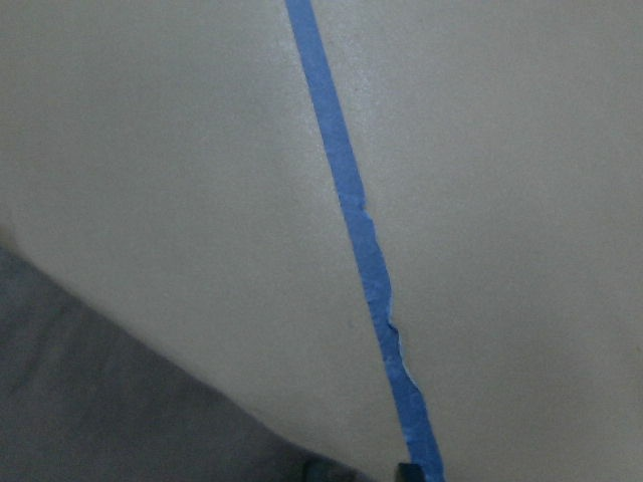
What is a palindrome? A palindrome is a word or phrase that reads the same forwards and backwards, such as "level".
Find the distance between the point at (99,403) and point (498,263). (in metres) 0.152 m
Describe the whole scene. A strip of blue tape runs down a plain, pale surface, with some wrinkled or uneven edges along its lower half. A dark grey area fills the lower left corner. The lighting is dim, and there is little else in view.
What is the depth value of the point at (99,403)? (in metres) 0.165 m
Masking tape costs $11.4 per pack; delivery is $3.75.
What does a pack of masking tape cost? $11.4 per pack
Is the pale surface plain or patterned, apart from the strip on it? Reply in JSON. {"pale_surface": "plain"}
